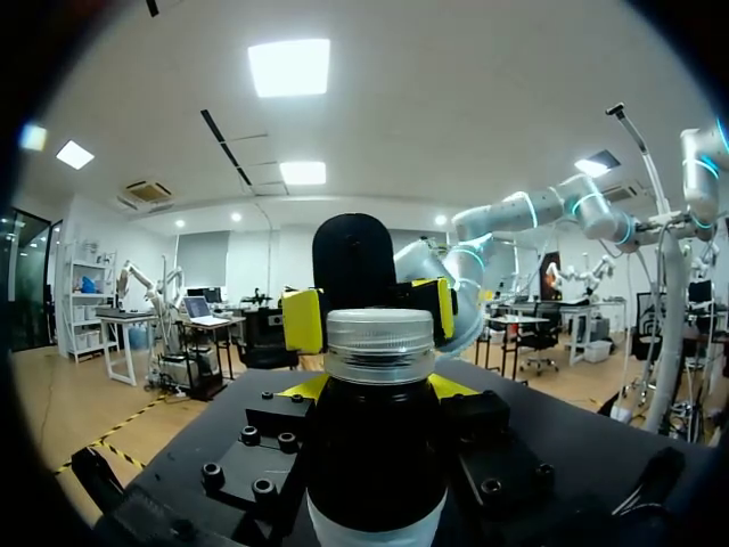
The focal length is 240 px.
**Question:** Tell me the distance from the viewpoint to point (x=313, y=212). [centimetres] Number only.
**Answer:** 369.9

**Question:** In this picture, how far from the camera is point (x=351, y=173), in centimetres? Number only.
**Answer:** 269.6

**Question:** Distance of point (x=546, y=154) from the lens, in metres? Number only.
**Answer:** 1.924

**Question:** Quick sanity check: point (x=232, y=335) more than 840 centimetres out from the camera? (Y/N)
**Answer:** N.

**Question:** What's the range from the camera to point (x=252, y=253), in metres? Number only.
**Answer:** 4.229

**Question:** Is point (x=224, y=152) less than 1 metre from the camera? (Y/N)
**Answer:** N.

